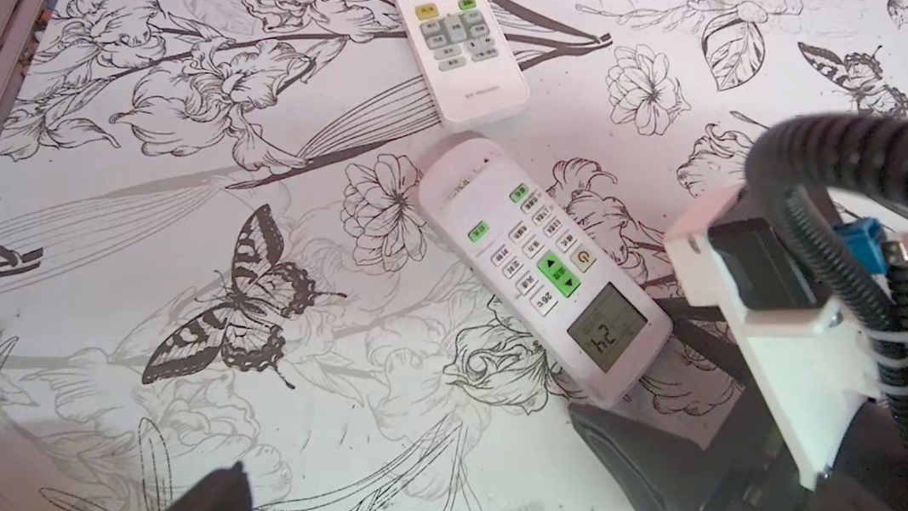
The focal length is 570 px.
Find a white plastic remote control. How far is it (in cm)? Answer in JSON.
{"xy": [600, 328], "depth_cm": 28.7}
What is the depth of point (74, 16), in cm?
33.3
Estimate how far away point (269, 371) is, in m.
0.270
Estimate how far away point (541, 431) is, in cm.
27.7
